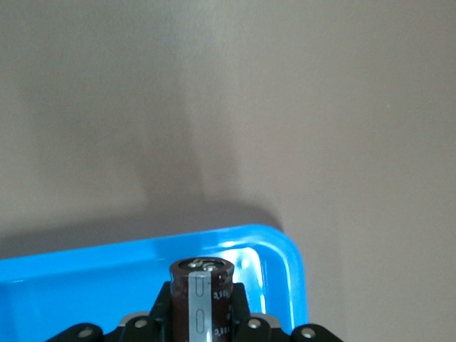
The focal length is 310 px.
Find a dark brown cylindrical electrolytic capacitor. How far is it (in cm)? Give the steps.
Pixel: (201, 282)
Opposite edges: (173, 319), (229, 319)
Apparent span = 229 - 173 = 56 px
Physical span ≈ 2.4 cm
Depth = focal length × physical span / apparent span = 310 × 2.4 / 56 = 13.3 cm
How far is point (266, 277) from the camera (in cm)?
24.3
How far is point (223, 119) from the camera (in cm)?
22.8
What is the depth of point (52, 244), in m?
0.225
